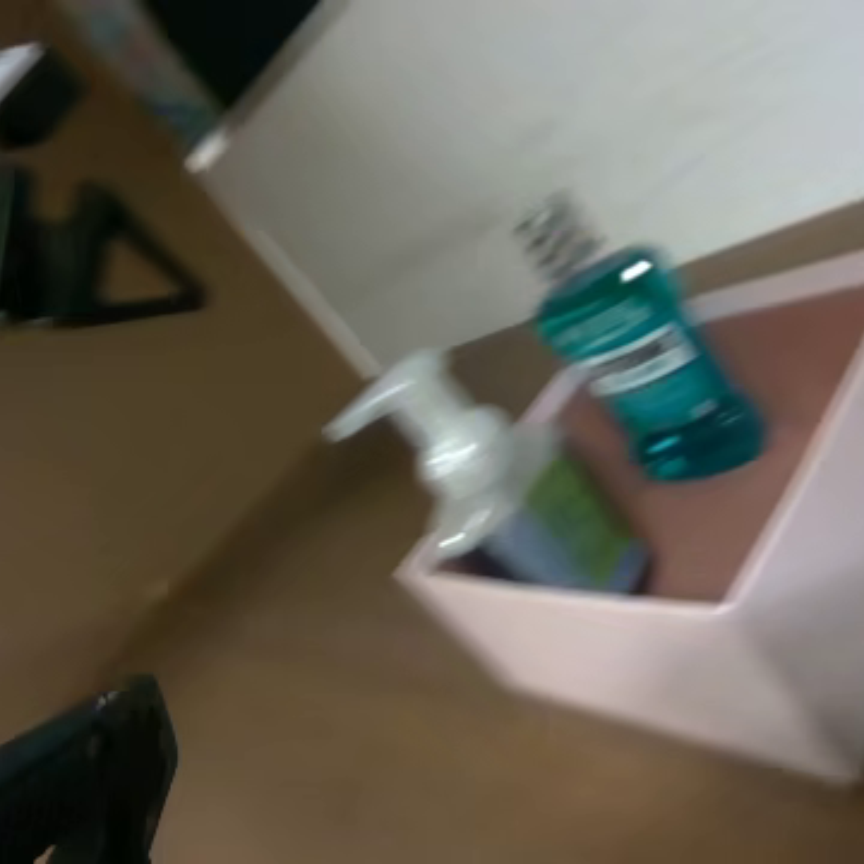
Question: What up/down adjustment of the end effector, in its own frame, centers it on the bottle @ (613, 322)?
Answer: down by 4.2 centimetres

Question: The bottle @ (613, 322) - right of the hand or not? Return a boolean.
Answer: true

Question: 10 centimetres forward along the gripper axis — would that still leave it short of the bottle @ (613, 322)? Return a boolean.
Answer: true

